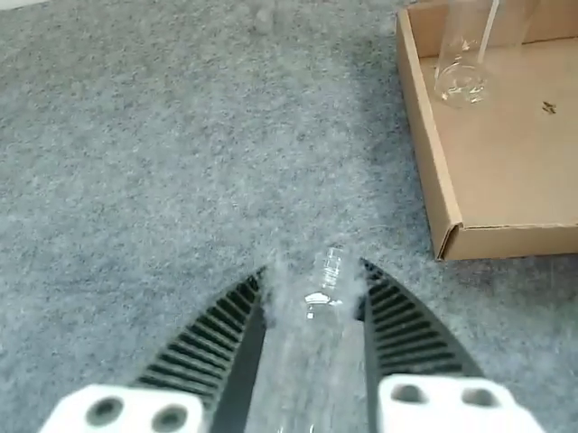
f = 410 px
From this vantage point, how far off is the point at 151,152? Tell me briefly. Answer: Roughly 27.5 cm from the viewpoint.
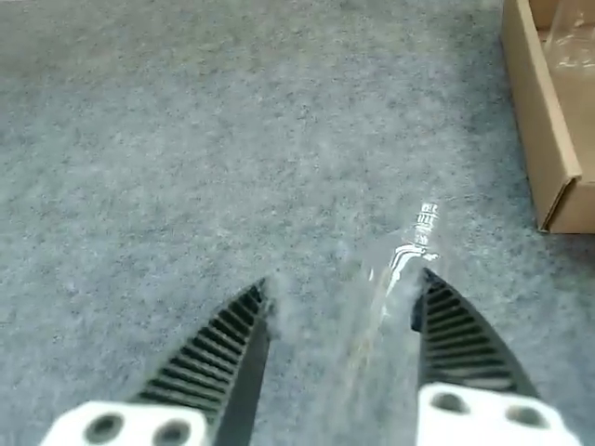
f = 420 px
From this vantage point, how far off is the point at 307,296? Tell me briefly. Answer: Roughly 20.0 cm from the viewpoint.
